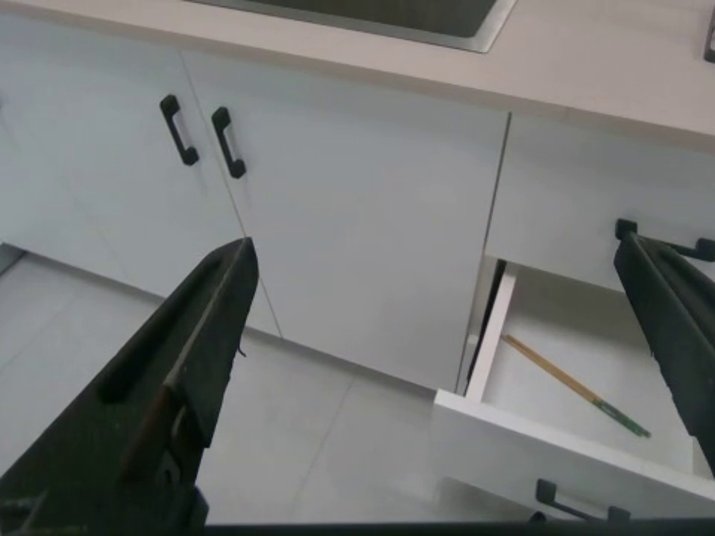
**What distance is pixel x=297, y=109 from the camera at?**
About 542 millimeters.

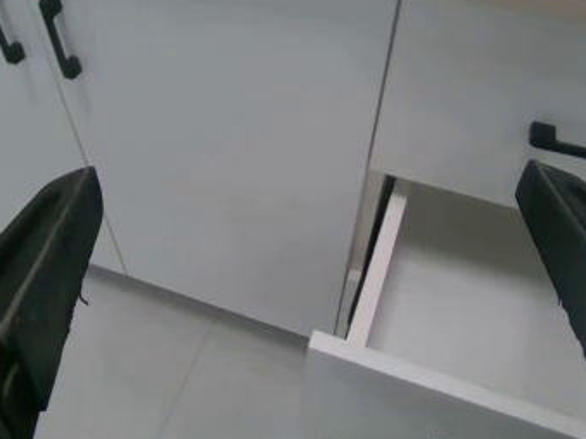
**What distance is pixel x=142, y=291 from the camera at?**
About 1055 millimeters.

